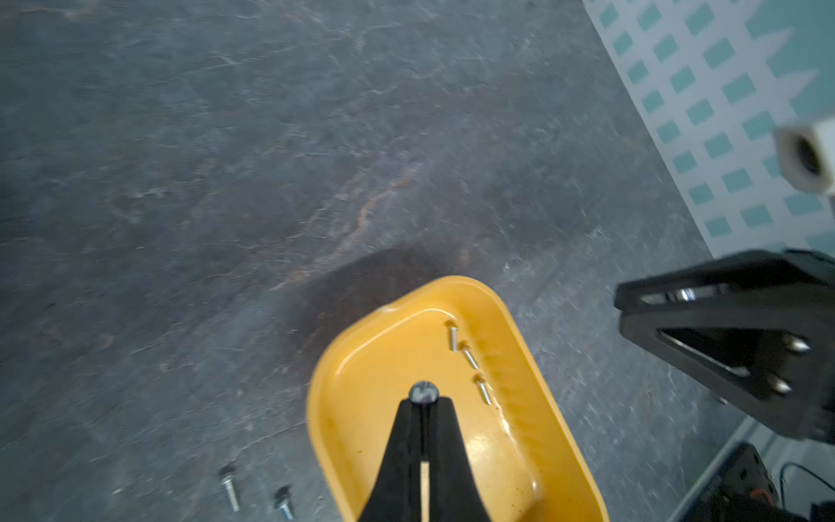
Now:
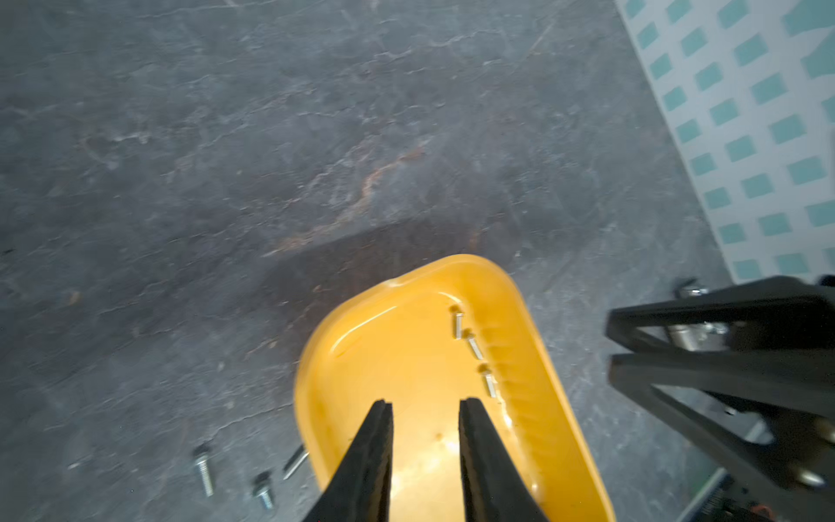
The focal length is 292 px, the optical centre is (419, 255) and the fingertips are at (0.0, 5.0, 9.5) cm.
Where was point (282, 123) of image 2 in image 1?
[282, 166]
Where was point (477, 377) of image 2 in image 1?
[473, 386]
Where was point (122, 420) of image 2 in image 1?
[156, 448]
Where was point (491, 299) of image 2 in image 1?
[481, 313]
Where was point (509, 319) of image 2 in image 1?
[498, 330]
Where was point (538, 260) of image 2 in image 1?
[527, 270]
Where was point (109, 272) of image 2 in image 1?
[137, 316]
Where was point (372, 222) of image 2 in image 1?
[368, 249]
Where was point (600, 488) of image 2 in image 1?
[591, 482]
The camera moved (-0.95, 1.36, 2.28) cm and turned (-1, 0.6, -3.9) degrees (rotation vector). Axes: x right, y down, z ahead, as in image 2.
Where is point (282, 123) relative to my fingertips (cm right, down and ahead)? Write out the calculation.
Same point in image 1: (282, 166)
Lens distortion: small, but non-square pixels can throw off triangulation
Depth ≈ 25.3 cm
Right of the camera ≈ -11.8 cm
Down from the camera ≈ -10.7 cm
From the fingertips = (right, down, depth) - fingertips = (-11.8, -10.7, 25.3) - (0.0, 5.0, 9.5) = (-11.8, -15.7, 15.8) cm
Is that point where the fingertips would close? no
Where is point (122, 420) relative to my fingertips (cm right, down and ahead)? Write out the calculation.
Same point in image 1: (156, 448)
Lens distortion: small
Without the rotation = (156, 448) rotated by (1, -0.6, 3.9) degrees = (141, 424)
Disparity in x = 141 - 122 = 19 px
Pixels from centre = 141 - 419 = -278 px
Depth = (focal length × move right - pixels from centre × move ahead) / disparity = (292 × (-0.95) - (-278) × 2.28) / 19 = (-277.4 - (-633.84)) / 19 = 356.44 / 19 = 18.8 cm
Right of the camera ≈ -19.2 cm
Down from the camera ≈ 10.0 cm
From the fingertips = (right, down, depth) - fingertips = (-19.2, 10.0, 18.8) - (0.0, 5.0, 9.5) = (-19.2, 5.0, 9.3) cm
Is that point where the fingertips would close? no
